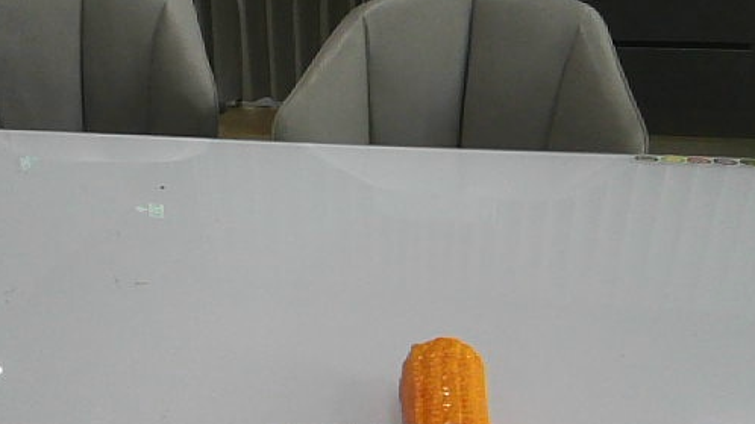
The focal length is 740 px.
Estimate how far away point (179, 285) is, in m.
0.571
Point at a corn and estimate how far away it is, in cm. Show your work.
Location: (451, 397)
Edges: (403, 415), (489, 405)
Span in the image = sqrt((489 - 403)**2 + (415 - 405)**2) = 87 px
Physical span ~ 4.4 cm
Distance from the camera = focal length * physical span / span in the image = 740 * 4.4 / 87 = 37.4 cm
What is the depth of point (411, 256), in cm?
61.7
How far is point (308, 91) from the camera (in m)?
1.000
